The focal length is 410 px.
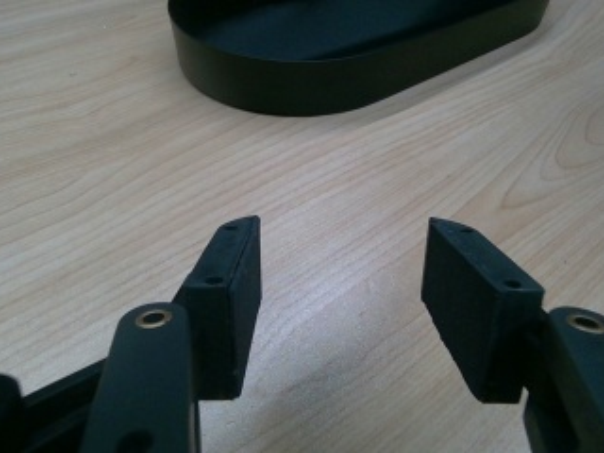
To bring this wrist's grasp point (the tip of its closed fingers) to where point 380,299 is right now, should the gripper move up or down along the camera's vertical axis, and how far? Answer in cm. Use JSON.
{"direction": "down", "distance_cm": 1.9}

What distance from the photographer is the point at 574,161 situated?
0.647 feet

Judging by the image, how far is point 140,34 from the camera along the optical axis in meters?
0.281

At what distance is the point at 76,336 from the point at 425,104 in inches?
7.92

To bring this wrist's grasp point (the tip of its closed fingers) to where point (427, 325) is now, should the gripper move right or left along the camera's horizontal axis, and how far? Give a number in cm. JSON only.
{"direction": "right", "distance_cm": 3.2}

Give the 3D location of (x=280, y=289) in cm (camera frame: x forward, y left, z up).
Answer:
(14.8, 0.8, -2.3)

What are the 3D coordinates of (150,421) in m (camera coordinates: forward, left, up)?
(0.048, 0.018, -0.023)

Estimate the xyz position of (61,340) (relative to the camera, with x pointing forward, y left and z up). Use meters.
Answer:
(0.134, 0.079, -0.038)

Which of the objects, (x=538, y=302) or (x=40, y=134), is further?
(x=40, y=134)

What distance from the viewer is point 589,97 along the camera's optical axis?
0.775ft

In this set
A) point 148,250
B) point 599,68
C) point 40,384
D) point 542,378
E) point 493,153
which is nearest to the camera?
point 542,378

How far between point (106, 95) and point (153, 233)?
11.4cm

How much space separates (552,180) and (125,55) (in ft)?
0.839

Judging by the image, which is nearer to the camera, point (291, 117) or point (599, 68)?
point (291, 117)

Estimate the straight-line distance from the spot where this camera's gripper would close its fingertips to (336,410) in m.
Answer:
0.048

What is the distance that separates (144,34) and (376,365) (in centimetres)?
26.8

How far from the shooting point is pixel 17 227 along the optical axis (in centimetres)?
16.5

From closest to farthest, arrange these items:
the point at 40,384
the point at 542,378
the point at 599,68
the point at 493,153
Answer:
the point at 542,378, the point at 40,384, the point at 493,153, the point at 599,68

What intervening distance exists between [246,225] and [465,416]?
0.086 meters

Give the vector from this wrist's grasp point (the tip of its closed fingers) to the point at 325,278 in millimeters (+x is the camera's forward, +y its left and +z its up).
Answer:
(39, 2, -13)

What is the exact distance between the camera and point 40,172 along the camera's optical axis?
0.187 m

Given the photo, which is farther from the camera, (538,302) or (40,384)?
(40,384)

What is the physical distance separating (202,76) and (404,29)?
156 mm

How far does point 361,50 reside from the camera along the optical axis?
0.875 ft

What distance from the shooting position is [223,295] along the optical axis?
71 mm

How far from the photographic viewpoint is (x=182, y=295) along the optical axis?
2.85 inches

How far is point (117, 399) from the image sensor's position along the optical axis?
5.1 cm
